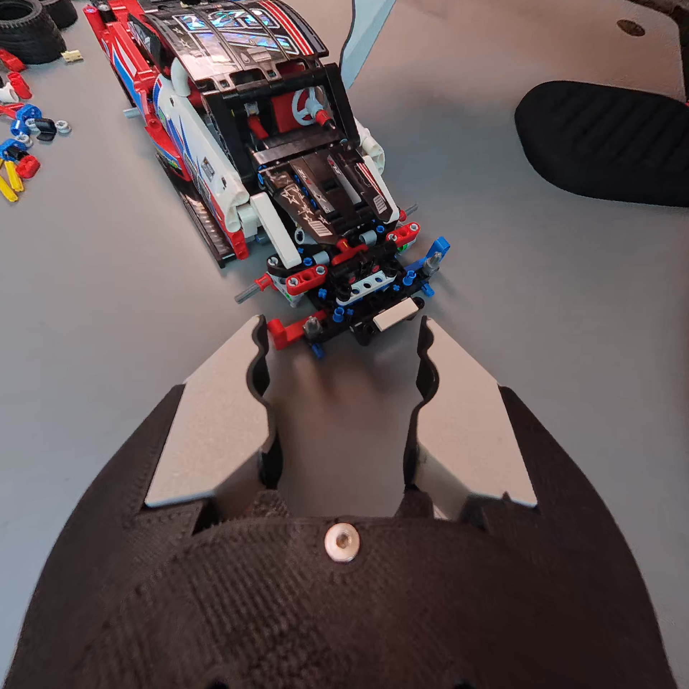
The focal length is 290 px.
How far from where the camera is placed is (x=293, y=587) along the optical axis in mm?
45

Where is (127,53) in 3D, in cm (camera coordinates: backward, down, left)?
(-16.4, -16.5, 12.3)

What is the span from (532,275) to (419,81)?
0.708 feet

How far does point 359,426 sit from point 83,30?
384mm

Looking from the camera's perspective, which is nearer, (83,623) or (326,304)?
(83,623)

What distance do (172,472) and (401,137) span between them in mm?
278

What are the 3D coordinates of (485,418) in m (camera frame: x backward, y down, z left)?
(-0.079, 0.020, -0.038)

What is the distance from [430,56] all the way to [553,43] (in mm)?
163

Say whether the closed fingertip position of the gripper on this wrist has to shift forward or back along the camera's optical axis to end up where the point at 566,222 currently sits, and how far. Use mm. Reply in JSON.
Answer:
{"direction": "forward", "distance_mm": 74}

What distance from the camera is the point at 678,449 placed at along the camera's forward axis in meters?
0.17

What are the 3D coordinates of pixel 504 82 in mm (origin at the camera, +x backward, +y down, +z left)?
(-286, -260, -158)

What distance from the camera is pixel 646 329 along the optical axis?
0.20 meters

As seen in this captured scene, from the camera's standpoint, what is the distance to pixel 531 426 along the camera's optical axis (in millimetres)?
77

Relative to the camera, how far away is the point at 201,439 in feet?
0.24

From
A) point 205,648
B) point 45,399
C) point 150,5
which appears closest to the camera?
point 205,648

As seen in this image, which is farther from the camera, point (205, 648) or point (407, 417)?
point (407, 417)

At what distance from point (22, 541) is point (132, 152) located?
0.749 ft

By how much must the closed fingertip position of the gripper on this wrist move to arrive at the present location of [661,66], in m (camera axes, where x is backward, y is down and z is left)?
(-0.181, -0.306, -0.365)

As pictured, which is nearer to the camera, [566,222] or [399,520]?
[399,520]

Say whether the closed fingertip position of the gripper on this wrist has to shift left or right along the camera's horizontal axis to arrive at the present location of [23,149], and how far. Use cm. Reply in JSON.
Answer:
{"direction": "left", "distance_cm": 20.8}

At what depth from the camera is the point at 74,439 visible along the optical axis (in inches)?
5.31

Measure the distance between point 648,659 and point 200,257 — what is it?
0.21 m

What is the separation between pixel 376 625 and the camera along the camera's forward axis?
0.135 feet

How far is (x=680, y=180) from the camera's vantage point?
0.772ft

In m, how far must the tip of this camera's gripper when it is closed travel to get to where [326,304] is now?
0.01

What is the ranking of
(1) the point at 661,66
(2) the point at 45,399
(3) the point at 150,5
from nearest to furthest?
(2) the point at 45,399
(3) the point at 150,5
(1) the point at 661,66

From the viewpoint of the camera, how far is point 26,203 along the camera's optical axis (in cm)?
17.6
